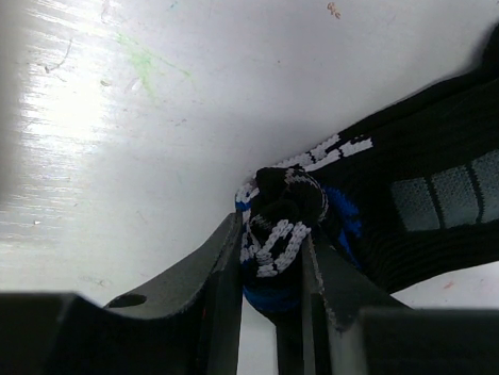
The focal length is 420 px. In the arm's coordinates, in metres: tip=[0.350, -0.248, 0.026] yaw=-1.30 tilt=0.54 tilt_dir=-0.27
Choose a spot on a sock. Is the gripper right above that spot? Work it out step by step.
Sock: at (453, 178)
Spot straight below the gripper: (275, 224)
Gap right in the image ≈ 0.063 m
Gap up in the image ≈ 0.016 m
Image right, in the arm's axes = (cos(yaw), sin(yaw)) = (cos(-1.30), sin(-1.30)) = (0.267, -0.964)
Image up, in the arm's axes = (-sin(yaw), cos(yaw)) = (0.964, 0.267)
Move = gap right * image right + gap up * image up = 0.063 * (0.267, -0.964) + 0.016 * (0.964, 0.267) = (0.032, -0.056) m
New position = tip + move = (0.350, -0.248) + (0.032, -0.056) = (0.382, -0.304) m
Length of the move = sqrt(0.032^2 + (-0.056)^2) = 0.064 m
Lined up (within 0.02 m)? 0.064 >= 0.02, so no
